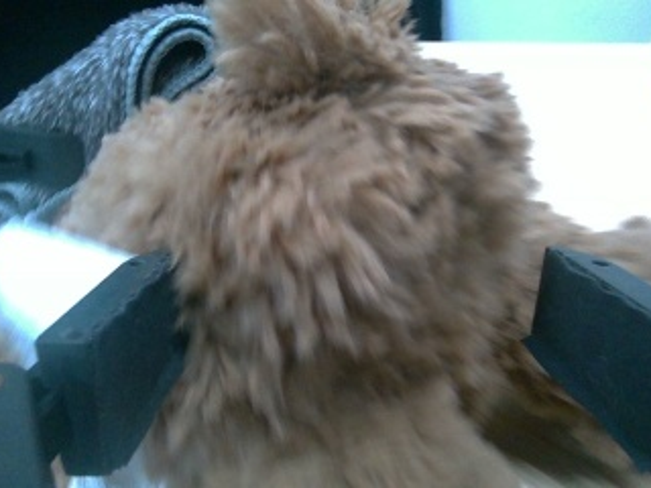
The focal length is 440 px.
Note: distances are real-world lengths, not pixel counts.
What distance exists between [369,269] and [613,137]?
286mm

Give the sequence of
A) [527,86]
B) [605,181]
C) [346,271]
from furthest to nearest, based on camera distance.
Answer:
[527,86]
[605,181]
[346,271]

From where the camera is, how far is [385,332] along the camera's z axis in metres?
0.087

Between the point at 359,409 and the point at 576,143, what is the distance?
0.278 meters

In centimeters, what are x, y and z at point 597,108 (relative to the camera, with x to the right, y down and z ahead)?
(19.8, -9.9, 32.2)

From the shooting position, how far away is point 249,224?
8.4 centimetres

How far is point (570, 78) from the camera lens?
0.367m

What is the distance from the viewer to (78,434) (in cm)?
6.2

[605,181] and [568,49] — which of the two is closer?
[605,181]

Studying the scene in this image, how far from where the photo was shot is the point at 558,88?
0.358 m

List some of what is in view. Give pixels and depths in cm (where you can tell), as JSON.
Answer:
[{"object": "sock", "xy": [133, 51]}, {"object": "tag", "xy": [33, 275]}, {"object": "toy", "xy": [328, 253], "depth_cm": 8.3}]

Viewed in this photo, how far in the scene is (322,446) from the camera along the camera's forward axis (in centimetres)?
9.2

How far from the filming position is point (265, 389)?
0.087 m

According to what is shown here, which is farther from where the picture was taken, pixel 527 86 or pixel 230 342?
pixel 527 86

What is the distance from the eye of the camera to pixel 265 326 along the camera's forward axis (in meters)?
0.085

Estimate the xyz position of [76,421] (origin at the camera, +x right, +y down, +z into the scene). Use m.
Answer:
(-0.036, 0.025, 0.062)

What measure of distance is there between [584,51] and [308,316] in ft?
1.434
